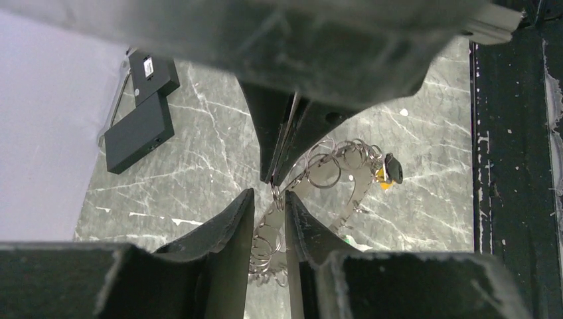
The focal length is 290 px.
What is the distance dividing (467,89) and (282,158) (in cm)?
31.0

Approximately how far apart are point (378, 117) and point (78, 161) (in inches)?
24.27

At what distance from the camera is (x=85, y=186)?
62.5 cm

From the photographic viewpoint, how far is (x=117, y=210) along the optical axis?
21.89 inches

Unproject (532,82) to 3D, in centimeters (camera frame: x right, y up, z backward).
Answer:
(27.5, 8.7, -31.0)

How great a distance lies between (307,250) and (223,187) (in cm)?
39.7

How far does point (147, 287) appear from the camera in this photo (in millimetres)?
39

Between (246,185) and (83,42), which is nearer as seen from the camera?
(246,185)

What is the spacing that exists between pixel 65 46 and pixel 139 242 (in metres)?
0.436

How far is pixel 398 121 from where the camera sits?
1.197 feet

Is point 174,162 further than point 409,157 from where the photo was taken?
Yes

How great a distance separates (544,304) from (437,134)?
0.188 metres

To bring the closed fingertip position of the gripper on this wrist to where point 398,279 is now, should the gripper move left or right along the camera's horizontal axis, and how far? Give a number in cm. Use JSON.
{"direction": "right", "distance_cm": 1.9}

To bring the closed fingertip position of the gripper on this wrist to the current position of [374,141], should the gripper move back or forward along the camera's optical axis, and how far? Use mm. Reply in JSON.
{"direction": "forward", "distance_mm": 223}

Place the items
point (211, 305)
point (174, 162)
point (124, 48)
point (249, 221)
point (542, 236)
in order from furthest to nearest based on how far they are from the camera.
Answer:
point (124, 48), point (174, 162), point (542, 236), point (249, 221), point (211, 305)

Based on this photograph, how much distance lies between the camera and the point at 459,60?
0.353 metres

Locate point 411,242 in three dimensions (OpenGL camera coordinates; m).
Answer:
(0.147, -0.091, -0.320)

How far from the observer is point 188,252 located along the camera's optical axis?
0.230ft

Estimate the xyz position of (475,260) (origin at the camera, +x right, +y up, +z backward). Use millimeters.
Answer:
(23, -12, -33)

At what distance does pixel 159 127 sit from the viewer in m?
0.531

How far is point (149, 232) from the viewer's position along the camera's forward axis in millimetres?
502

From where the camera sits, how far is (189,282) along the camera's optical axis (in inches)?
1.88

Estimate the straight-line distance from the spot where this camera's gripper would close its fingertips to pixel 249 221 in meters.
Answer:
0.024

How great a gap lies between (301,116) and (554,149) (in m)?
0.317

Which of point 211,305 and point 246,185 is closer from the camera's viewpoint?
point 211,305

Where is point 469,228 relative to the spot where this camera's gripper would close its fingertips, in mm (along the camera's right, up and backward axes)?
(206, -53, -150)

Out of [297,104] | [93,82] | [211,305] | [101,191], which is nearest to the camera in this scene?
[211,305]
